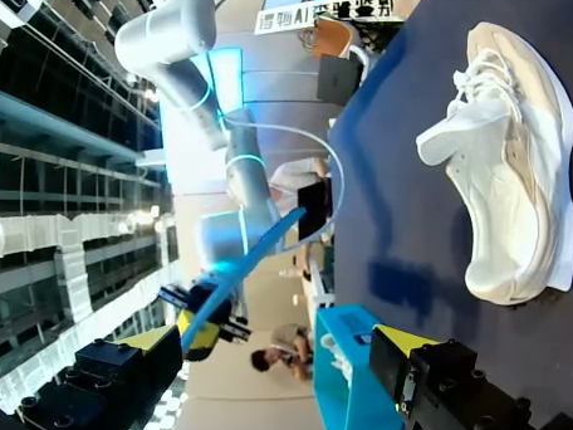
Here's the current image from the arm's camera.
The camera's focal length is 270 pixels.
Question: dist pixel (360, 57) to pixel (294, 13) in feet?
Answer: 3.5 ft.

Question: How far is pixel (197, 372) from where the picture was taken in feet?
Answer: 7.2 ft.

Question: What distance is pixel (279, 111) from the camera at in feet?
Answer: 7.1 ft.

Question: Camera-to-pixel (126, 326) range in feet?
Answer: 16.6 ft.

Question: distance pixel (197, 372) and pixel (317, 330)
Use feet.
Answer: 6.9 ft.

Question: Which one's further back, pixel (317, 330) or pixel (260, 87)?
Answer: Pixel (260, 87).

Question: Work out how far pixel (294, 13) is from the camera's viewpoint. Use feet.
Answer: 6.2 ft.

